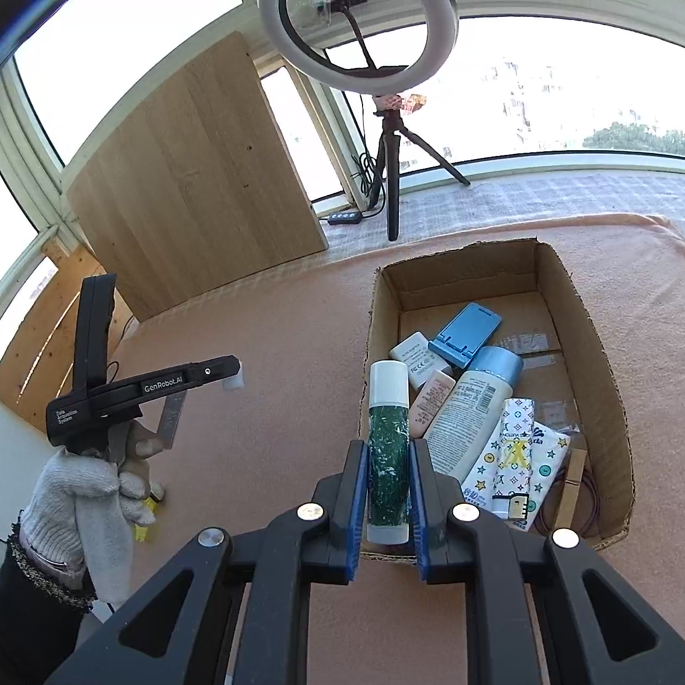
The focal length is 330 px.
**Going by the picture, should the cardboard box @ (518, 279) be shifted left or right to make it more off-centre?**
Right

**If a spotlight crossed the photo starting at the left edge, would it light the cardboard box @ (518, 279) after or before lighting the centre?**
After

